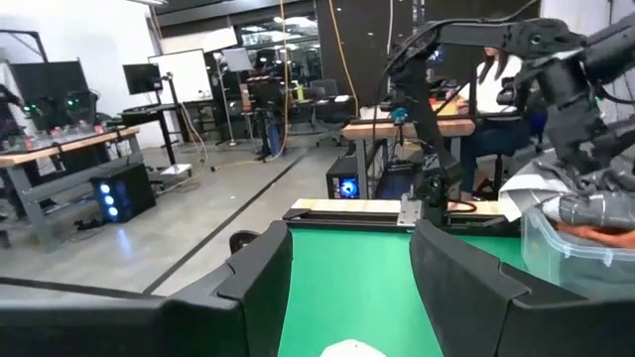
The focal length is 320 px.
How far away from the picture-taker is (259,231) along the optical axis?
273.1cm

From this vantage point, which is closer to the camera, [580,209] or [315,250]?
[580,209]

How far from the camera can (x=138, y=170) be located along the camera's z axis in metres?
3.431

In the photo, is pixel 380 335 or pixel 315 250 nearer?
pixel 380 335

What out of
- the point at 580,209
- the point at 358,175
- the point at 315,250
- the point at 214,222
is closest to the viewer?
the point at 580,209

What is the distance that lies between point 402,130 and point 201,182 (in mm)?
3146

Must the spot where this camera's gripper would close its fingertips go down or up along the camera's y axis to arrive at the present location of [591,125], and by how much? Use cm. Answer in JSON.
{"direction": "up", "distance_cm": 9.7}

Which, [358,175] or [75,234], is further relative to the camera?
[75,234]

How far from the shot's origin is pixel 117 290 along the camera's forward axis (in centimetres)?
217.5

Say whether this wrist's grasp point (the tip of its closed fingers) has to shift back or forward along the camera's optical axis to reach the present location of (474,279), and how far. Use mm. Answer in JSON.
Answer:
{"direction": "back", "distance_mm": 41}

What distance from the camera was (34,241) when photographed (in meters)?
3.122

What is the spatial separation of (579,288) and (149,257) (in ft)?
9.140

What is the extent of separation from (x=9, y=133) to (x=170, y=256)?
199.0 cm

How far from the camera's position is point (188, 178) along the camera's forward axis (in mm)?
4487

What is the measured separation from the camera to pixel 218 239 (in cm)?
270.8

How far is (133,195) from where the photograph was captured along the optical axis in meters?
3.383

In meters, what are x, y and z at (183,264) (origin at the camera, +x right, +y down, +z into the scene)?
(-1.029, 0.622, 2.395)

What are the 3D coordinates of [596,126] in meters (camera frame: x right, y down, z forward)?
(0.386, -0.077, 0.443)

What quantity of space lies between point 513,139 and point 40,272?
364.0 cm

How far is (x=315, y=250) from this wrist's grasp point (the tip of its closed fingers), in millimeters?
636

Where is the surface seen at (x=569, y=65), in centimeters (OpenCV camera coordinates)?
(36.0, -16.7, 46.0)

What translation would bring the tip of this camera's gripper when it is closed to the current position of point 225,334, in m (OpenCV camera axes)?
(-0.025, 0.006, -0.058)

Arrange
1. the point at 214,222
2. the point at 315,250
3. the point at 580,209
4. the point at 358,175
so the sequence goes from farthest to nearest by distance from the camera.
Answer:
the point at 214,222
the point at 358,175
the point at 315,250
the point at 580,209

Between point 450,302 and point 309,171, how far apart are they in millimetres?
4096

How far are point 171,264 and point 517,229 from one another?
7.831 ft

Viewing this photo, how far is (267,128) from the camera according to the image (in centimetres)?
484.4

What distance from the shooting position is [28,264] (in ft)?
8.821
